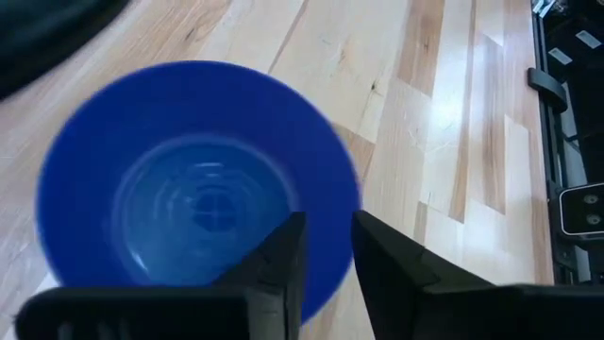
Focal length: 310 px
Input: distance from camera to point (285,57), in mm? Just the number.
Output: 220
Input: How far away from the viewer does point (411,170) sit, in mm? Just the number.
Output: 231
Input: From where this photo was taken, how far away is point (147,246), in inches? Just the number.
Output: 6
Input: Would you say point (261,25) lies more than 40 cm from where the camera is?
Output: no
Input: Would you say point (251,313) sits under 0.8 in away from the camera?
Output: no
